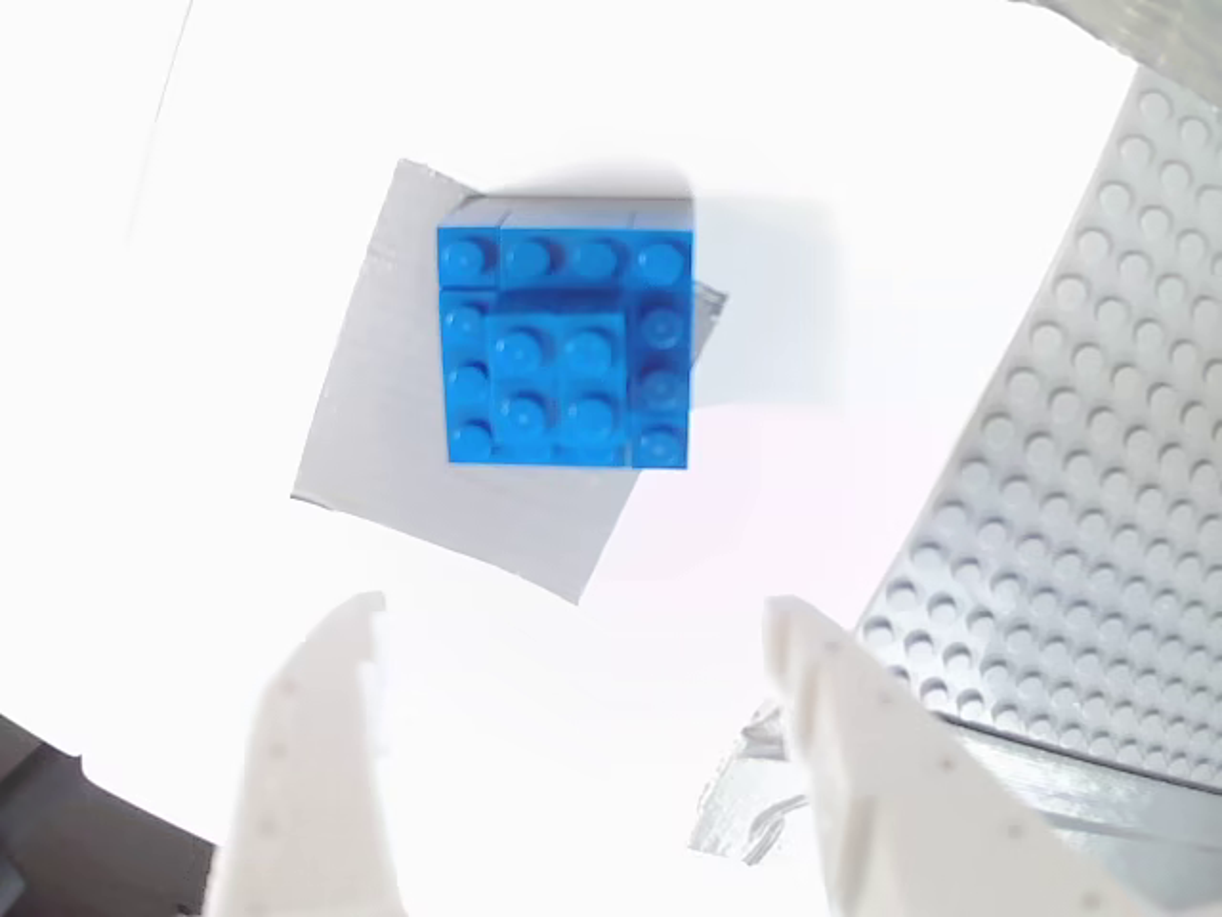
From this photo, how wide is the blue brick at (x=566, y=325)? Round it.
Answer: 3 cm
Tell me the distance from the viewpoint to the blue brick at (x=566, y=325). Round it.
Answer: 12 cm
